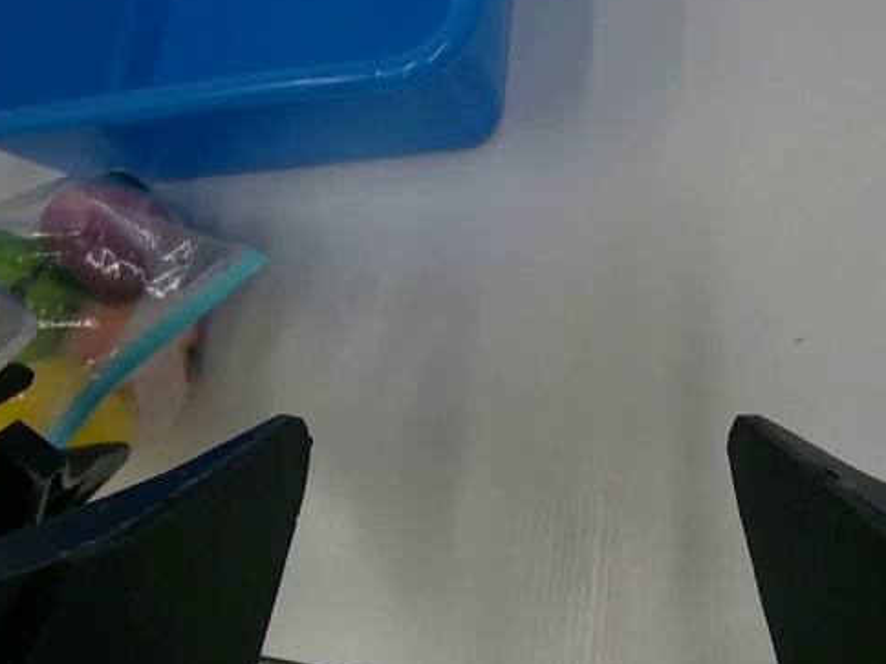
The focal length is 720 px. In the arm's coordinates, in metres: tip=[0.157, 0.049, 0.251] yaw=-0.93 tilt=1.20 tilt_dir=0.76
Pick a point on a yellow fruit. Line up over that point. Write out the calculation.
Yellow fruit: at (61, 377)
Where the gripper would land: (649, 504)
Offset right in the image: about -0.287 m
Offset up in the image: about 0.059 m
Image right, in the arm's axes = (cos(yaw), sin(yaw)) = (cos(-0.93), sin(-0.93)) = (0.598, -0.802)
Image up, in the arm's axes = (-sin(yaw), cos(yaw)) = (0.802, 0.598)
Move = offset right * image right + offset up * image up = -0.287 * (0.598, -0.802) + 0.059 * (0.802, 0.598) = (-0.124, 0.265) m
Target = tip + move = (0.157, 0.049) + (-0.124, 0.265) = (0.033, 0.314) m
Length of the move = sqrt((-0.124)^2 + 0.265^2) = 0.293 m
Already lined up (within 0.02 m)? 0.293 >= 0.02, so no
